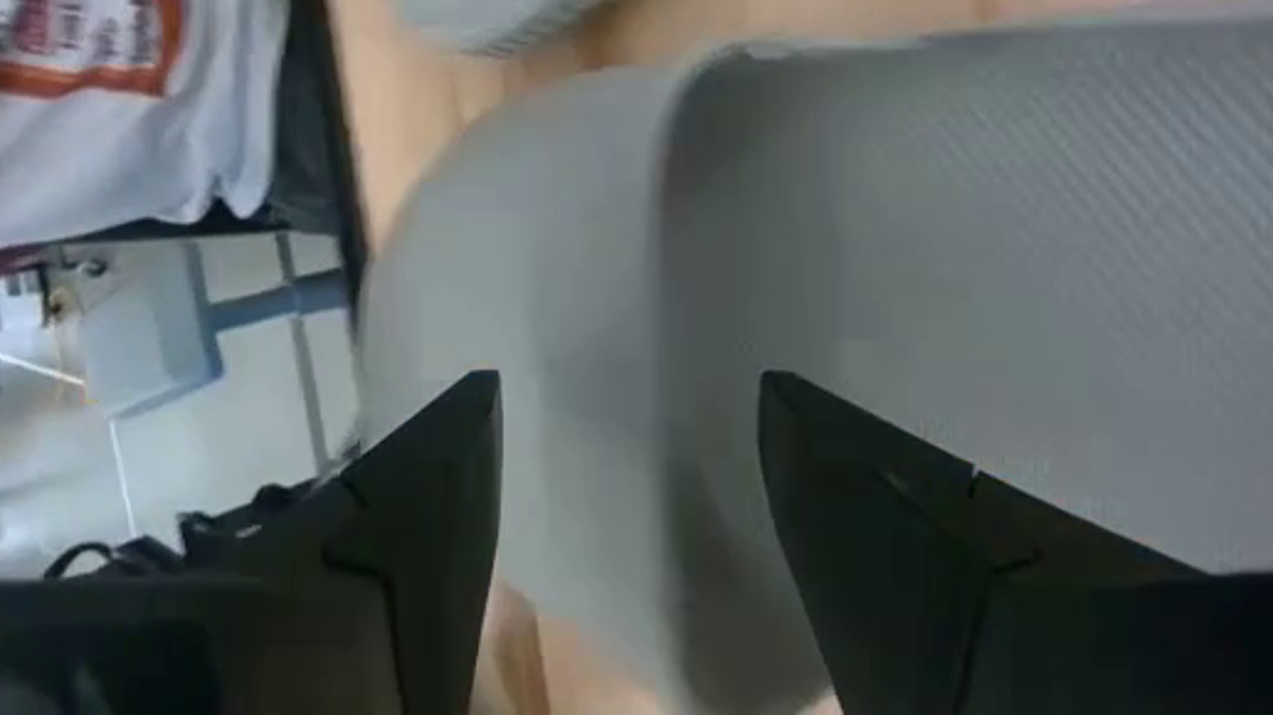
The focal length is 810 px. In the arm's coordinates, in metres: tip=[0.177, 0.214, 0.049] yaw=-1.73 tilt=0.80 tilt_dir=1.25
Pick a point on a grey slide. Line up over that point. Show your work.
Grey slide: pixel (1012, 225)
Where the gripper would land: (844, 316)
Gap right in the image ≈ 0.026 m
Gap up in the image ≈ 0.020 m
Image right, in the arm's axes = (cos(yaw), sin(yaw)) = (cos(-1.73), sin(-1.73)) = (-0.159, -0.987)
Image up, in the arm's axes = (-sin(yaw), cos(yaw)) = (0.987, -0.159)
Move = gap right · image right + gap up · image up = 0.026 · (-0.159, -0.987) + 0.020 · (0.987, -0.159) = (0.016, -0.029) m
New position = tip + move = (0.177, 0.214) + (0.016, -0.029) = (0.193, 0.185) m
Distance to move = √(0.016² + (-0.029)²) = 0.033 m
Already lined up (within 0.02 m)? 0.033 ≥ 0.02, so no
